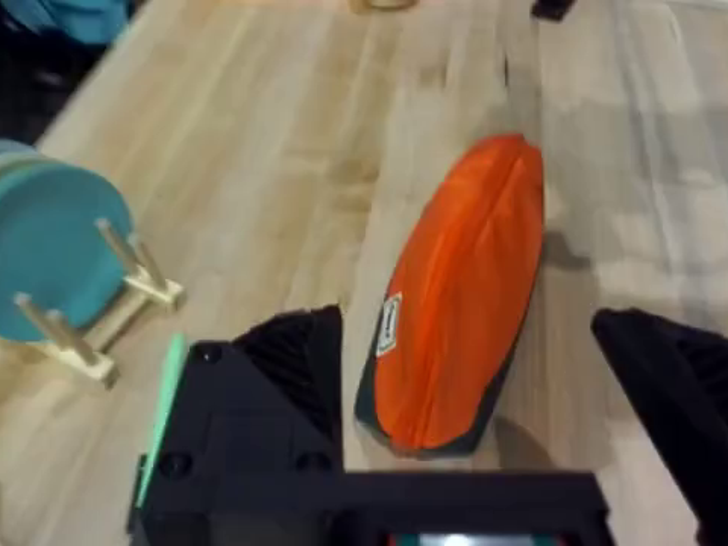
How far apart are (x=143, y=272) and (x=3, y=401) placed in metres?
0.119

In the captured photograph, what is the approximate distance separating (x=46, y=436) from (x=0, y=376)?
0.060 metres

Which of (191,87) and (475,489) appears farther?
(191,87)

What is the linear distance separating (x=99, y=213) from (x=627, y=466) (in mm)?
361

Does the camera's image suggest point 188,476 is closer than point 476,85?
Yes

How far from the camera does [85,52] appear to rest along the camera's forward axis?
6.280 ft

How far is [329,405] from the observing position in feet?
0.498

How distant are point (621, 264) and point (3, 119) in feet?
6.948

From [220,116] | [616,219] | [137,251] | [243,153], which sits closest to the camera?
[137,251]

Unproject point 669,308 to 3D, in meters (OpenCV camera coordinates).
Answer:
(0.212, 0.025, 0.392)

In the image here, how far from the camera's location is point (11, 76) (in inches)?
78.67

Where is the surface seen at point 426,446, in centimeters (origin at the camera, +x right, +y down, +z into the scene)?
(3.4, 9.4, 29.8)

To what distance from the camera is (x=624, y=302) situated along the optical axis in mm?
396

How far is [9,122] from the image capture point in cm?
186.3

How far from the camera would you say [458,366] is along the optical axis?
288mm

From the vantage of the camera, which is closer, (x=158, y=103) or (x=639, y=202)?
(x=639, y=202)

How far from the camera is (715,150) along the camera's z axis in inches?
19.28

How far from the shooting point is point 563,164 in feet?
1.573

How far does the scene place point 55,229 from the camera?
336 mm

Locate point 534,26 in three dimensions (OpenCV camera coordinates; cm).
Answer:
(18.4, -26.6, 60.6)

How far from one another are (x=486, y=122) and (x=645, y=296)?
0.211 m

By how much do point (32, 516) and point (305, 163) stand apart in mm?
324

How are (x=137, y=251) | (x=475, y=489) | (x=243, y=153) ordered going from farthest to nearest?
(x=243, y=153)
(x=137, y=251)
(x=475, y=489)
